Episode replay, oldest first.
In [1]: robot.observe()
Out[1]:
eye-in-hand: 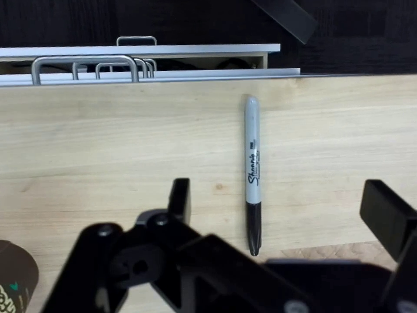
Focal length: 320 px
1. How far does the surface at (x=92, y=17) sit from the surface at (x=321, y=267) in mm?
About 1095 mm, straight-line.
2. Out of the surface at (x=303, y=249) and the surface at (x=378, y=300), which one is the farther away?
It would be the surface at (x=303, y=249).
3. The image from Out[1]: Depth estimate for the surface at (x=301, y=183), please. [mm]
274 mm.
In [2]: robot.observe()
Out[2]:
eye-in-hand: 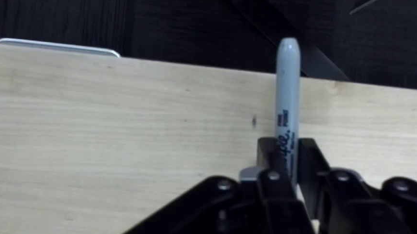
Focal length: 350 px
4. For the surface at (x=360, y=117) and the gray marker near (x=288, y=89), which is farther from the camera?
The surface at (x=360, y=117) is deeper.
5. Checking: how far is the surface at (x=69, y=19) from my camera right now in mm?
Roughly 1037 mm from the viewpoint.
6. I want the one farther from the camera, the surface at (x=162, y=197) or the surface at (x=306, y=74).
The surface at (x=306, y=74), by depth.
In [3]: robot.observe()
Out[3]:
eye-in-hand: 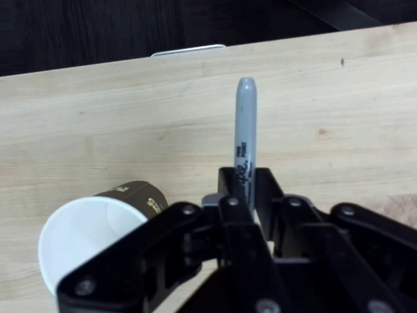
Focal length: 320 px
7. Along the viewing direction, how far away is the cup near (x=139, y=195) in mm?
Close to 246 mm.
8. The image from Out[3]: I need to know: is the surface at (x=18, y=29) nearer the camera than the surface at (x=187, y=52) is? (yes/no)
no
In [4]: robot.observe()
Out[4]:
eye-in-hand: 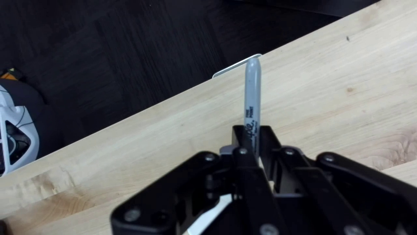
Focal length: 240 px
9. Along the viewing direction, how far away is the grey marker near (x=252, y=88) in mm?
Somewhere near 167 mm.
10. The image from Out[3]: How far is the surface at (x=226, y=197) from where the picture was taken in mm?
Depth: 132 mm.
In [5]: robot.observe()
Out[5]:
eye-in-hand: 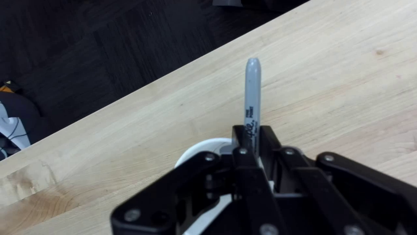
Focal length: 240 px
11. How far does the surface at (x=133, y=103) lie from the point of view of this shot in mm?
The surface at (x=133, y=103) sits about 315 mm away.
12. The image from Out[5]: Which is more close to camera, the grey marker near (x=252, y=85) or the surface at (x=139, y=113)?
I'd say the grey marker near (x=252, y=85).
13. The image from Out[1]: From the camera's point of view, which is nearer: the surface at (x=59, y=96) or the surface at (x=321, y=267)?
The surface at (x=321, y=267) sits closer.
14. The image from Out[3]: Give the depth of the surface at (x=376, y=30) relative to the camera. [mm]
It's 285 mm away.
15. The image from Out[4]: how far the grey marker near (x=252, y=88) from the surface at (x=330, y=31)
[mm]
My estimate is 202 mm.
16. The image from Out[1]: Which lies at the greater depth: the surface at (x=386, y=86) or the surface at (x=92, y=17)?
The farther one is the surface at (x=92, y=17).
